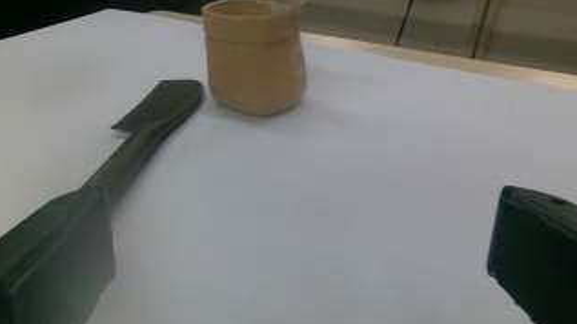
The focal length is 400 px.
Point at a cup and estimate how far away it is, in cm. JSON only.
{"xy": [255, 57], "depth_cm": 29.6}
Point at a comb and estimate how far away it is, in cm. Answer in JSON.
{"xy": [142, 133], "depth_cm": 28.0}
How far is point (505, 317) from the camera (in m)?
0.168
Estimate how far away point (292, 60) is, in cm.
31.0
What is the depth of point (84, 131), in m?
0.314
